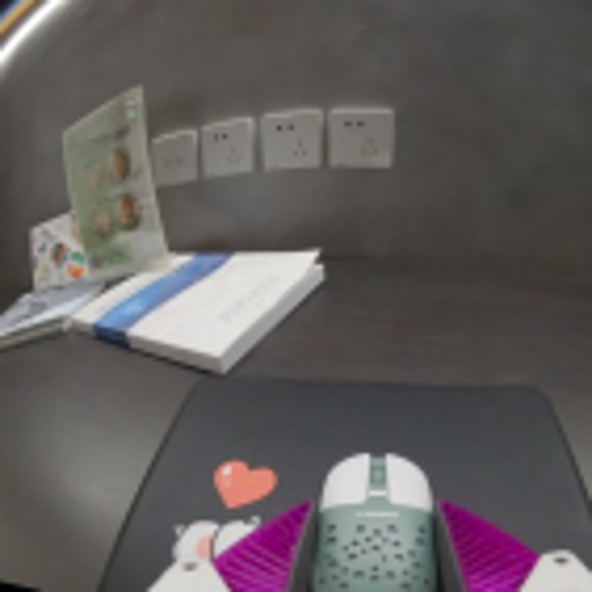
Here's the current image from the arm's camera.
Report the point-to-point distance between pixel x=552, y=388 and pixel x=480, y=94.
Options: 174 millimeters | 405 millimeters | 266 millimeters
405 millimeters
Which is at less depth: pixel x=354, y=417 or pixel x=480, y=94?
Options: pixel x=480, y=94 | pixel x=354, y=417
pixel x=354, y=417
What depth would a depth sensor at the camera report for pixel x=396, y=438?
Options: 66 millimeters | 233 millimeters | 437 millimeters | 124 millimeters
233 millimeters
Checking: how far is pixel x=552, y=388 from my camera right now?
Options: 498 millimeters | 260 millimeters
260 millimeters
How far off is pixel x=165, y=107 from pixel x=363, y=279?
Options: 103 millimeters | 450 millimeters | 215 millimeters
450 millimeters
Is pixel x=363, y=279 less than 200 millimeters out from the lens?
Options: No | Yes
No
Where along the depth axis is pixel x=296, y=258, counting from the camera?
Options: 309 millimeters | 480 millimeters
480 millimeters
